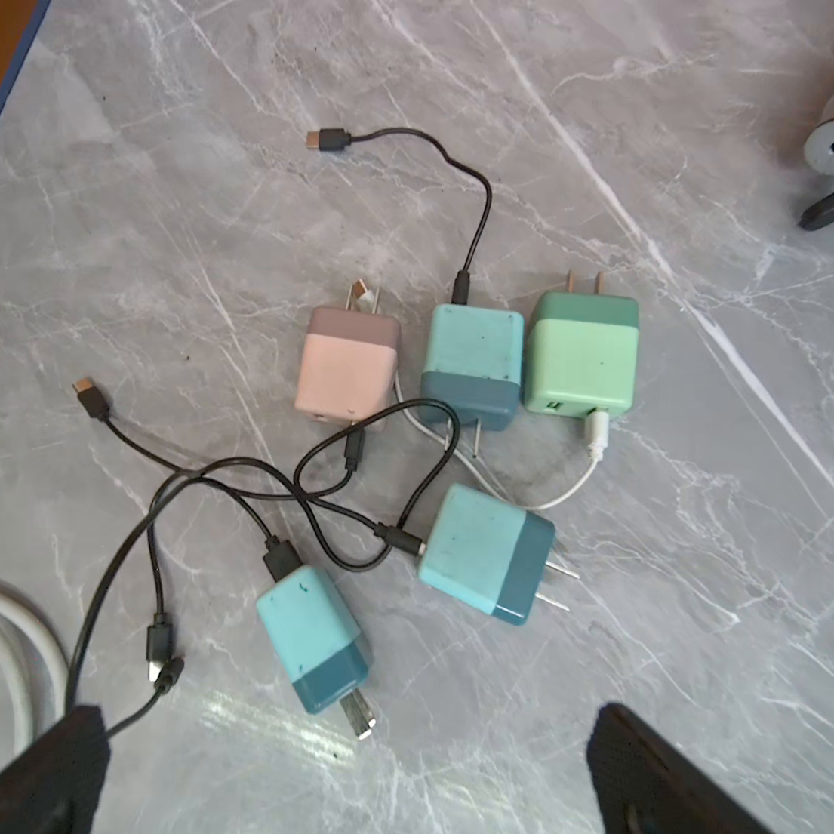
Left or right: where is the teal charger at pixel (485, 555) relative to the jaws?
Answer:
right
Left or right: where is the pale green adapter at pixel (581, 350) relative to the jaws?
Answer:
right
Would the hand remain short of the pale green adapter at pixel (581, 350) following a 0.34 metres forward move along its axis?
Answer:
no
Would the hand remain short of the teal charger at pixel (485, 555) following a 0.21 metres forward move along its axis?
Answer:
no
